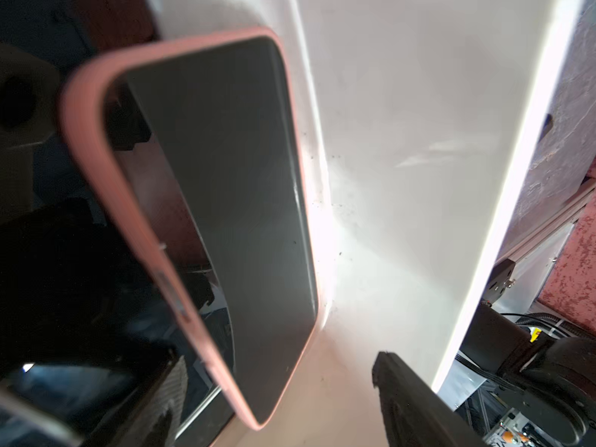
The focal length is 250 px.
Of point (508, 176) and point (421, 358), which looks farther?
point (421, 358)

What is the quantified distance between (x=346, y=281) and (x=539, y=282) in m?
0.604

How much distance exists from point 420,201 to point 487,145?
26mm

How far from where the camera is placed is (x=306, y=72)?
0.091m

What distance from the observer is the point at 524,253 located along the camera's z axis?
0.390 m

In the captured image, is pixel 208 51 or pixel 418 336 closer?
pixel 208 51

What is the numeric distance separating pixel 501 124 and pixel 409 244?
48 mm

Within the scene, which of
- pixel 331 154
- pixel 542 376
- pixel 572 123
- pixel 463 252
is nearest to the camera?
pixel 463 252

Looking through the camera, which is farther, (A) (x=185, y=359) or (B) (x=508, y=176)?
(A) (x=185, y=359)

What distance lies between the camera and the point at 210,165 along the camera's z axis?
71mm

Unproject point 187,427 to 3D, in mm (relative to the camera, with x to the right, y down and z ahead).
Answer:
(-52, 90, 117)

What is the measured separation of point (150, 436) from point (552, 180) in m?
0.443

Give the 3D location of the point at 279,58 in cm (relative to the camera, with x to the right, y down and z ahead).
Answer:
(-0.7, -5.2, 8.5)

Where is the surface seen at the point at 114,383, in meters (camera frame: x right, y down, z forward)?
(-0.057, 0.046, 0.075)

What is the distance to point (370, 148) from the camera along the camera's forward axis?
0.300 ft

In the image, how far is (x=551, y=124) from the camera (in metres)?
0.255

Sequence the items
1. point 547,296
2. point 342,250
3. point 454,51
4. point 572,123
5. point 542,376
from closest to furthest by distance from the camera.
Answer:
point 454,51 → point 342,250 → point 542,376 → point 572,123 → point 547,296

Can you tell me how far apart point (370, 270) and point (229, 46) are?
102 millimetres

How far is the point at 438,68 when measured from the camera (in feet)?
0.205

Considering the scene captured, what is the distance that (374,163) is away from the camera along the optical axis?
3.68 inches

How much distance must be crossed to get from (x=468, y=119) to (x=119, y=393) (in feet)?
0.406

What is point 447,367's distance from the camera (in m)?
0.115

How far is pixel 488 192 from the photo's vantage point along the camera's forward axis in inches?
2.73
